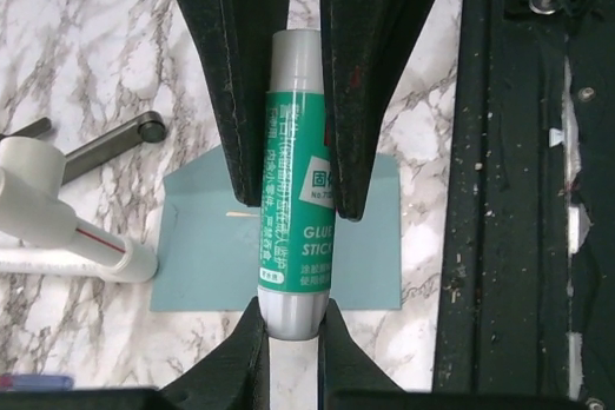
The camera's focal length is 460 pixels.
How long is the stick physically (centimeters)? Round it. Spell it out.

seven centimetres

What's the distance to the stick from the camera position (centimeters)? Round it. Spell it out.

twelve centimetres

